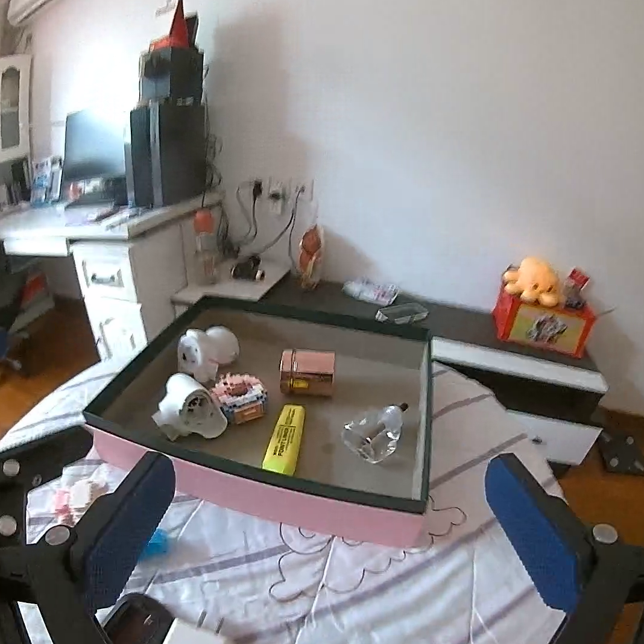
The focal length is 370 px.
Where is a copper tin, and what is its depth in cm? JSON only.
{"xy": [307, 372], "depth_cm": 35.2}
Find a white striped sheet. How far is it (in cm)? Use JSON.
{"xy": [395, 588], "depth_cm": 21.4}
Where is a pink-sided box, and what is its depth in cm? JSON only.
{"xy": [275, 497], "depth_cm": 24.1}
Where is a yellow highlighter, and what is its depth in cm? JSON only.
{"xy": [284, 430], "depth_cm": 31.9}
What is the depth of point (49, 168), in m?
1.436
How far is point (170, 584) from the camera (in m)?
0.204
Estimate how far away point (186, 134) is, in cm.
105.1
